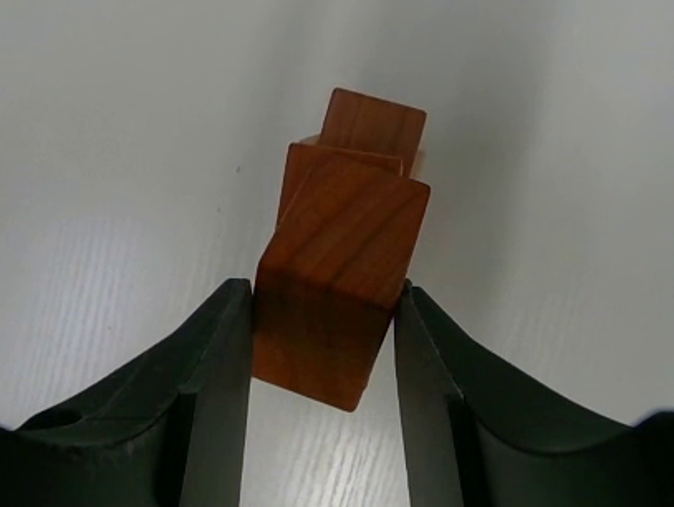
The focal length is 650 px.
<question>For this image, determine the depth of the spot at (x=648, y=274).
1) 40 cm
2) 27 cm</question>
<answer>2</answer>
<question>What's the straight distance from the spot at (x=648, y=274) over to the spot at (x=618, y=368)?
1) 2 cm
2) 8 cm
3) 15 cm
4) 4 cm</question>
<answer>4</answer>
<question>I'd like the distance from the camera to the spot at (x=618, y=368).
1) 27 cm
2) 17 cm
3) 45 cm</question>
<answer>1</answer>
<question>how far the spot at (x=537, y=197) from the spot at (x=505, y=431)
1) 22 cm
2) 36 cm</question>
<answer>1</answer>
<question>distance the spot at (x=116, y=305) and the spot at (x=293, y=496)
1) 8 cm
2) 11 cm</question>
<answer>2</answer>
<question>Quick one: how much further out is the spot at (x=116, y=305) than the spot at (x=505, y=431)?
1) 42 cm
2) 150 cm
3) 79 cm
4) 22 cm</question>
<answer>4</answer>
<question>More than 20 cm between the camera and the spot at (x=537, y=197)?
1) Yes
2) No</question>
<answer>1</answer>
